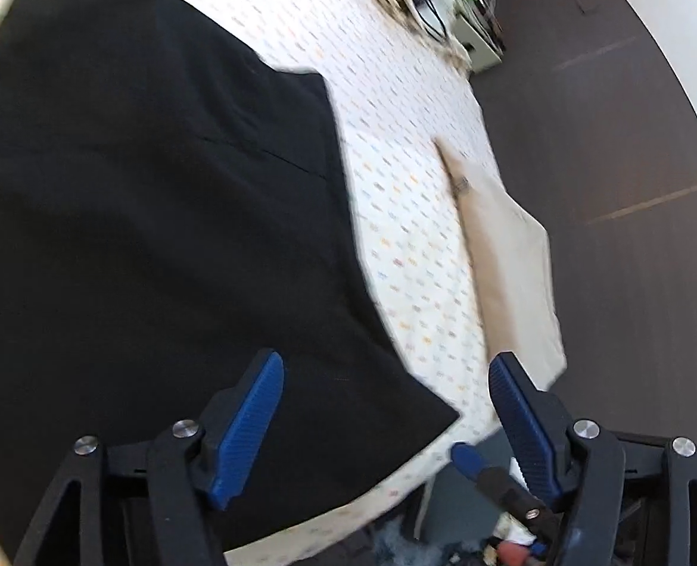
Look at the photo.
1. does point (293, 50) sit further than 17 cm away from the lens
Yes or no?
yes
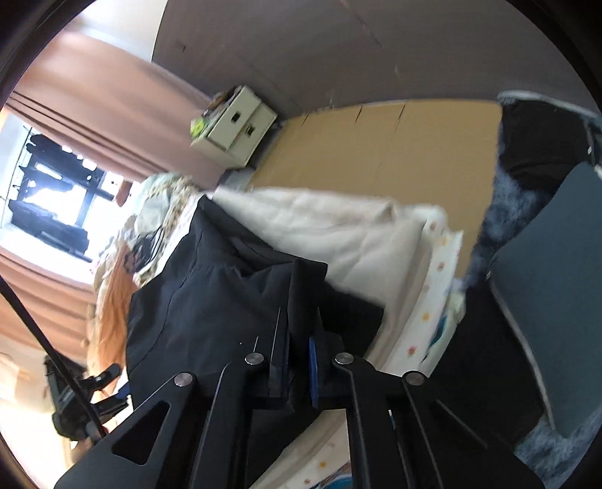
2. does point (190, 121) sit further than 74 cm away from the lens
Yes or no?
yes
